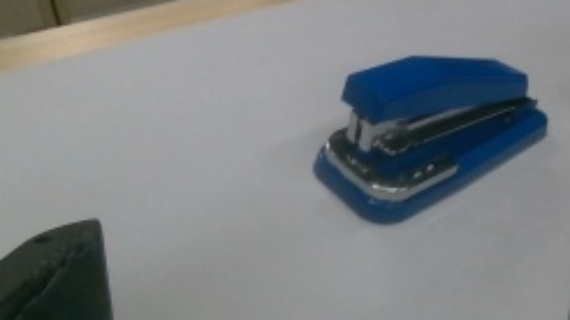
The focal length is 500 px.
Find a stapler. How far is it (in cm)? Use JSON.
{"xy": [448, 119], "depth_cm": 24.6}
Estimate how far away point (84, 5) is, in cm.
137.7
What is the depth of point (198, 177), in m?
0.251
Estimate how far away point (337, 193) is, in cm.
24.1
